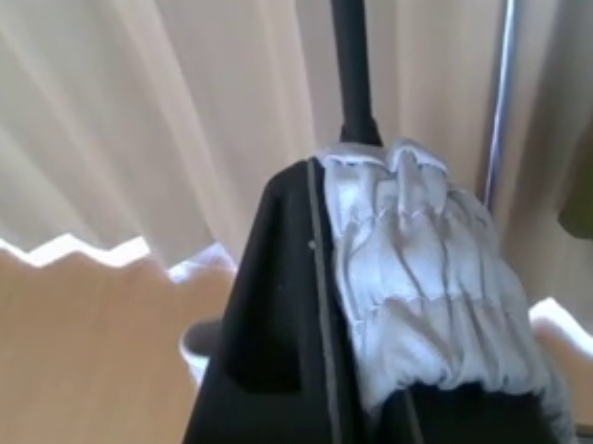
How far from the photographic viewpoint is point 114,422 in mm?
1297

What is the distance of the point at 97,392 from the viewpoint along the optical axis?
4.363 ft

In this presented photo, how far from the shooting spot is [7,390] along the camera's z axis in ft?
4.500

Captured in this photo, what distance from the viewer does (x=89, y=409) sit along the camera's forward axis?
4.324ft
